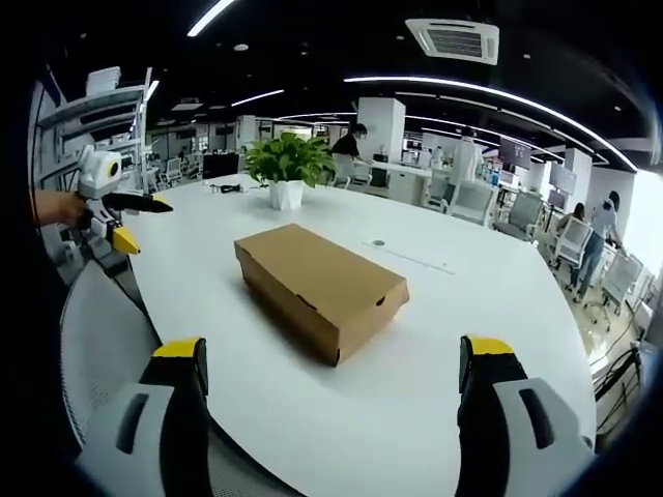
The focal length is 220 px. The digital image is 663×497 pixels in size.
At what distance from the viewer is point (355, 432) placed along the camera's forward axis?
0.188 metres

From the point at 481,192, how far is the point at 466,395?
2.297 metres

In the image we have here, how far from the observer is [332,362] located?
28.1 centimetres

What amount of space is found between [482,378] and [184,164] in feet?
23.318

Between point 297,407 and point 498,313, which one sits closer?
point 297,407

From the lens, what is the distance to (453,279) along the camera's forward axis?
49.8 centimetres

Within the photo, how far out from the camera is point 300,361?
0.284 m

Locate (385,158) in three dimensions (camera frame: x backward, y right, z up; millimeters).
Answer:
(-5378, 1415, 2291)

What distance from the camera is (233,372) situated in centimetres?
25.1

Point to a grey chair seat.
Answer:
(98, 330)

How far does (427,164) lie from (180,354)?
5.999 metres

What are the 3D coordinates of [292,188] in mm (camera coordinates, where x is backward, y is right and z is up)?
(-863, -163, 229)

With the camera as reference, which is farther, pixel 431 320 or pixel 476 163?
pixel 476 163

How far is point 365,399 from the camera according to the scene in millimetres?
233

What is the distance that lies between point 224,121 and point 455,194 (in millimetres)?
7176

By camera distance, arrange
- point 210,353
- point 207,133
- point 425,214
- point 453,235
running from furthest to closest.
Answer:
point 207,133 > point 425,214 > point 453,235 > point 210,353

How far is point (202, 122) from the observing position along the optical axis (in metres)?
5.343

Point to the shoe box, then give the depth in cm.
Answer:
(317, 288), 29.9 cm

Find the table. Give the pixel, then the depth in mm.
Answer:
(467, 310), 390 mm

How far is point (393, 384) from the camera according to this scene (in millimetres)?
252
